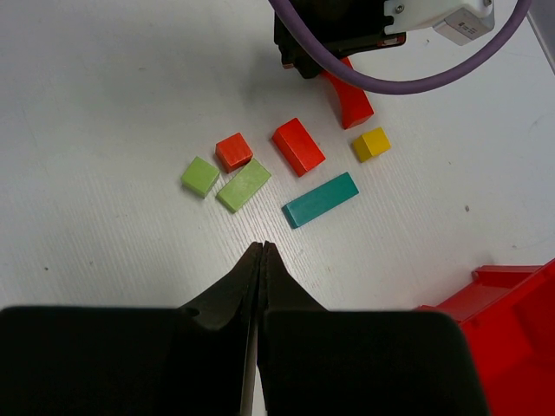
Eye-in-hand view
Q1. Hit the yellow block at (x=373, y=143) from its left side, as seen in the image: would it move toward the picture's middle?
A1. no

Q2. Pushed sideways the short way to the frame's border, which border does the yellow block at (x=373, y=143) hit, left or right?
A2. right

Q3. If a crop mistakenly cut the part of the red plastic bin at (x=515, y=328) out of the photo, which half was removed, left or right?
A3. right

